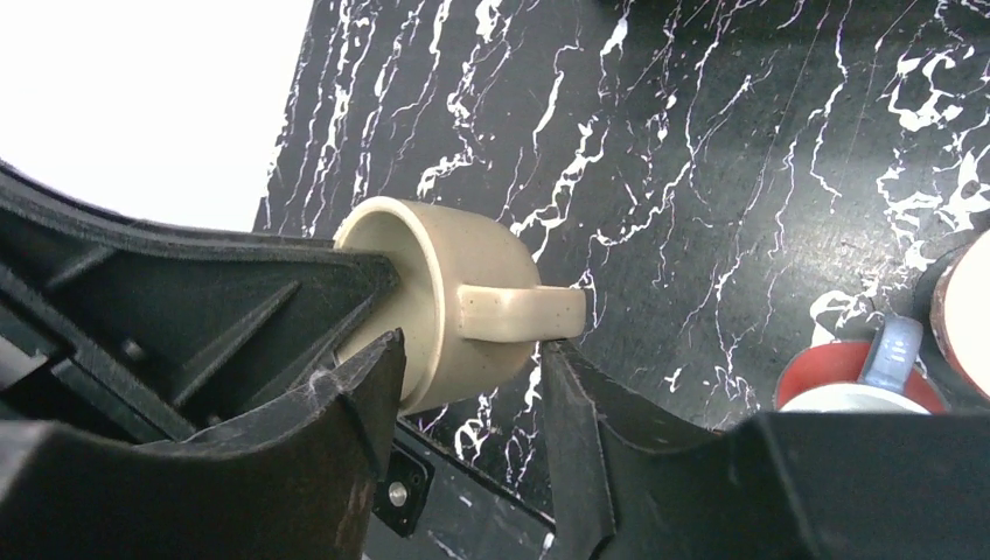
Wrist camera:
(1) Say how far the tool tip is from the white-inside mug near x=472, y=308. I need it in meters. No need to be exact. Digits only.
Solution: 0.02
